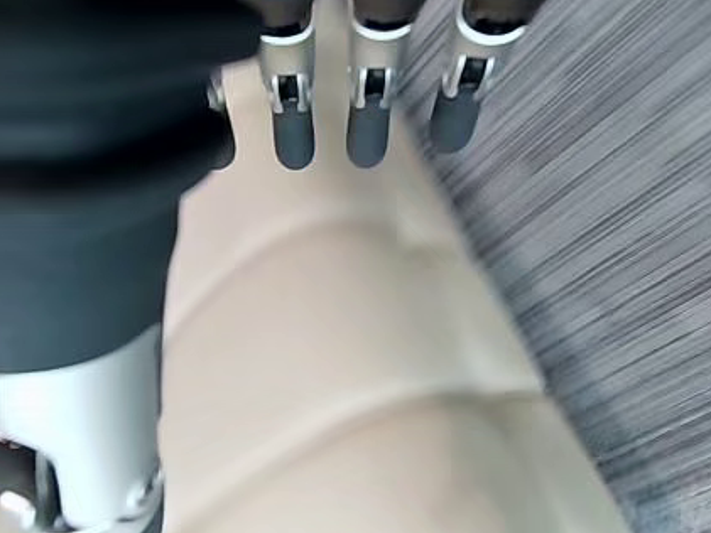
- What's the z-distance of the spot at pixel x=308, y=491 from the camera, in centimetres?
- 42.4 cm
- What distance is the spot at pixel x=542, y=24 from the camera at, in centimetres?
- 78.8 cm
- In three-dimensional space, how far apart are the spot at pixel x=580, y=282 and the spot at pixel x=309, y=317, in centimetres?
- 39.6 cm
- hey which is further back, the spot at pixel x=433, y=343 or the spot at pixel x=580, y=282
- The spot at pixel x=580, y=282
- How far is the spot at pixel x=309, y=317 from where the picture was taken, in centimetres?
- 47.4 cm
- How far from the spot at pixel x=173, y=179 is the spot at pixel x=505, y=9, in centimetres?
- 7.7 cm
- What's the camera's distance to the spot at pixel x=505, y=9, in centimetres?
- 10.5 cm
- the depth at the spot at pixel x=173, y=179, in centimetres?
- 5.8 cm
